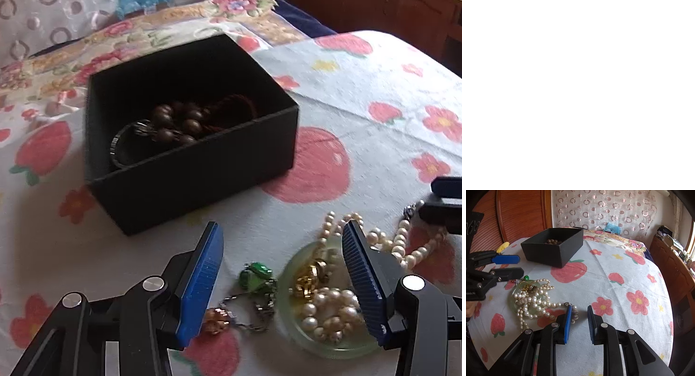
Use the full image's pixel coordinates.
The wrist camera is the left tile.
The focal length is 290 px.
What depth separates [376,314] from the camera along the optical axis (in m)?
0.071

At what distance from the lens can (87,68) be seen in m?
0.929

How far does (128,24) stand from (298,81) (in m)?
1.175

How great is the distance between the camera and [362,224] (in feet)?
0.560

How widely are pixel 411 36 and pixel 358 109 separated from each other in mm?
1232

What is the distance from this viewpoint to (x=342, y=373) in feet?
0.394

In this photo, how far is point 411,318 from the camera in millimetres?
60

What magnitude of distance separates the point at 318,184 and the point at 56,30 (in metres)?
2.068

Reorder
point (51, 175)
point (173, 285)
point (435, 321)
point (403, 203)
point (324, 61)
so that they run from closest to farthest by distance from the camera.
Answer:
point (435, 321), point (173, 285), point (403, 203), point (51, 175), point (324, 61)

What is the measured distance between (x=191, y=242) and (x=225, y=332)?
5.9 cm

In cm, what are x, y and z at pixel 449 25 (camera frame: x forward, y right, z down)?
(80.7, 89.7, -67.4)

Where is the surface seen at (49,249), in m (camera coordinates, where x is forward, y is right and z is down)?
(0.180, -0.137, 0.048)

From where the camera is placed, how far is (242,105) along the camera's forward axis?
0.237m

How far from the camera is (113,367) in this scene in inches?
5.21

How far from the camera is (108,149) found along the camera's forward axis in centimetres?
20.8

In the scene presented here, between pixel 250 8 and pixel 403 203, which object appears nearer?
pixel 403 203

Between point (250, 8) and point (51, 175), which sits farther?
point (250, 8)
